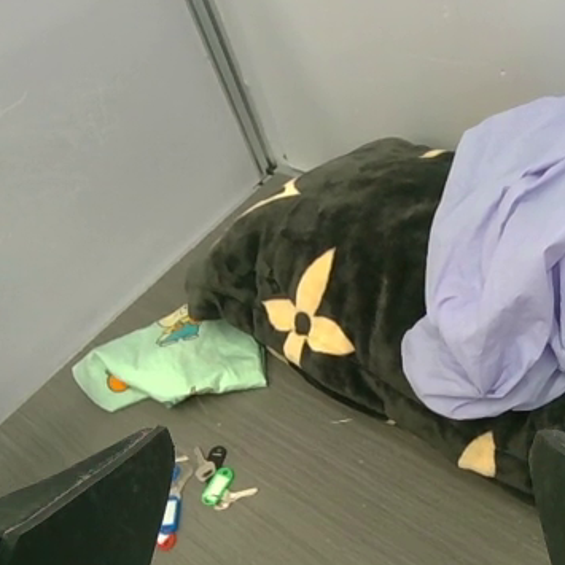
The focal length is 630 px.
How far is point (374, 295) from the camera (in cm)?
59.4
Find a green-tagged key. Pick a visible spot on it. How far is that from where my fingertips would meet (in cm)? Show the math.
Where the fingertips would meet: pixel (349, 441), depth ≈ 14.9 cm
Green-tagged key: pixel (217, 487), depth ≈ 72.9 cm
Ahead = object depth - fingertip depth = 72.9 - 14.9 = 58.0 cm
Right of the fingertips ≈ -16.3 cm
Down from the fingertips ≈ 12.3 cm
Total distance = √(ahead² + right² + down²) = √(58.0² + (-16.3)² + 12.3²) = 61.5 cm
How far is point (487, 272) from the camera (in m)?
0.449
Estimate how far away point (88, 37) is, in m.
0.819
